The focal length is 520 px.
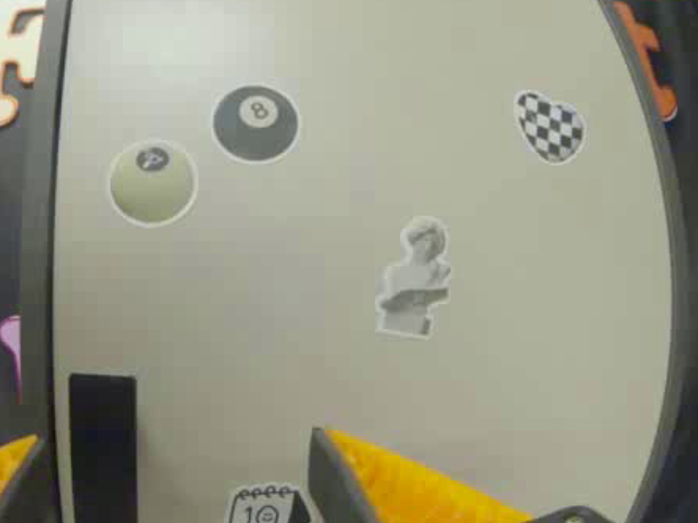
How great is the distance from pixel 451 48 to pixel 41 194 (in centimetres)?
23.9

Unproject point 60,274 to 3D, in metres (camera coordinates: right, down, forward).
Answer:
(-0.135, 0.009, 0.217)

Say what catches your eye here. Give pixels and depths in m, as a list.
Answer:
- cabinet door [363, 311]: 0.238 m
- matt dark handle [104, 509]: 0.204 m

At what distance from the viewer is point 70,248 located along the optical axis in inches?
8.62

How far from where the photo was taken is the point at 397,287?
9.54 inches

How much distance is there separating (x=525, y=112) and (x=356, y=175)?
11.1cm

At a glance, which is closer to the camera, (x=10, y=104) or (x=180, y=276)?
(x=180, y=276)

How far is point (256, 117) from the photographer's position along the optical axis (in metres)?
0.242

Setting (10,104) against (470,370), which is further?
(10,104)

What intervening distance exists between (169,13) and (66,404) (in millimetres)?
244

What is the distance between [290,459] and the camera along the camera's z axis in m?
0.224

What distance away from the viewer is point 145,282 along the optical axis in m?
0.223

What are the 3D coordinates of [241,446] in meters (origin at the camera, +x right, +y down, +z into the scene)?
(-0.044, 0.098, 0.221)

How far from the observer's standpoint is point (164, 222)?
0.228m

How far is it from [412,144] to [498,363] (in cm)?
13.0

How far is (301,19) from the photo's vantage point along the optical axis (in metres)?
0.253

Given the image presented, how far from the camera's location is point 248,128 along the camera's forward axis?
24.0cm
